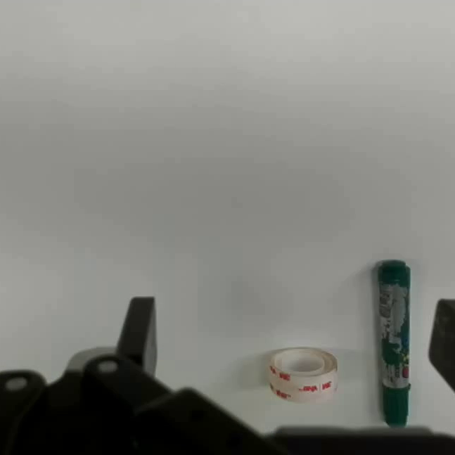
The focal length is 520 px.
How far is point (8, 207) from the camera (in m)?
0.33
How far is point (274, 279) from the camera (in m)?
0.34
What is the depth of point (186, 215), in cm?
33.2
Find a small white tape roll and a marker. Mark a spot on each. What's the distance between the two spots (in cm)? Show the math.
Small white tape roll: at (303, 376), depth ≈ 31.9 cm
Marker: at (394, 337), depth ≈ 33.5 cm
Difference in the image plane ≈ 6.6 cm
Depth difference = 33.5 - 31.9 = 1.6 cm
Total distance = √(difference in the image plane² + depth difference²) = √(6.6² + 1.6²) = 6.8 cm
